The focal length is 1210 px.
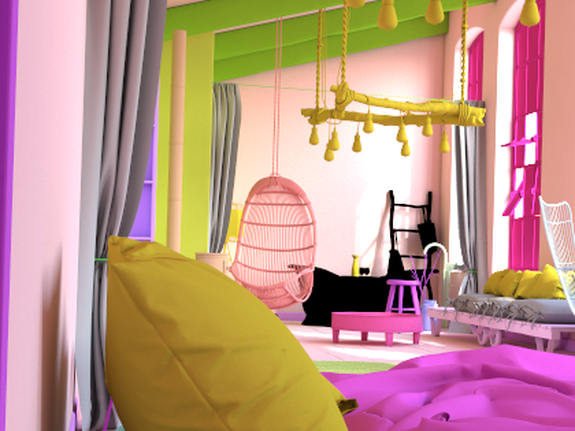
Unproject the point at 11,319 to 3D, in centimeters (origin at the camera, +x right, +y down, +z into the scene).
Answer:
(-34, 13, 150)

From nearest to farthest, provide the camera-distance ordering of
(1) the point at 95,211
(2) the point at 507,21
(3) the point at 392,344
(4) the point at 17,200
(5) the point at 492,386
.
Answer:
(4) the point at 17,200 < (5) the point at 492,386 < (1) the point at 95,211 < (3) the point at 392,344 < (2) the point at 507,21

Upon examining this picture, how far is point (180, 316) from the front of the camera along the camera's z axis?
2299 millimetres

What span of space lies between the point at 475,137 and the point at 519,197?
116 centimetres

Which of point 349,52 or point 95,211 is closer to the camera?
point 95,211

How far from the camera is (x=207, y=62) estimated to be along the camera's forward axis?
1239cm

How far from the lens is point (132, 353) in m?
2.32

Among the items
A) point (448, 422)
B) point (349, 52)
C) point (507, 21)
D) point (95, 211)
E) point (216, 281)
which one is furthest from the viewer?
point (349, 52)

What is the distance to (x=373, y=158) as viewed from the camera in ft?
52.4

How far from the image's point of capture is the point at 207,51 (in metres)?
12.4

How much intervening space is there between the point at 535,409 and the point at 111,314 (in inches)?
54.3

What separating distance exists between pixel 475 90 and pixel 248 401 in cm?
1345

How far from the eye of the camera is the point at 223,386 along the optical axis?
234cm

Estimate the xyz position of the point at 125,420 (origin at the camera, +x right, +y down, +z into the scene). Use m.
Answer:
(-0.34, 0.43, 2.53)

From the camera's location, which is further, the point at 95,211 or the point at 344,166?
the point at 344,166

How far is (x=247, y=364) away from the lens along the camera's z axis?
93.6 inches

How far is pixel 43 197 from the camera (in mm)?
2174

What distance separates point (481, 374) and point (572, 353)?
7614mm

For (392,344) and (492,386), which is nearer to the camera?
(492,386)

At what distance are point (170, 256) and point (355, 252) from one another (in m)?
13.1

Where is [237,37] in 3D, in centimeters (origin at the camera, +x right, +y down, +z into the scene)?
(-55, -197, 1352)

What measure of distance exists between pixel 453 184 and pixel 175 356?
1353cm

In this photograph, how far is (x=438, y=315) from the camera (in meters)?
13.0
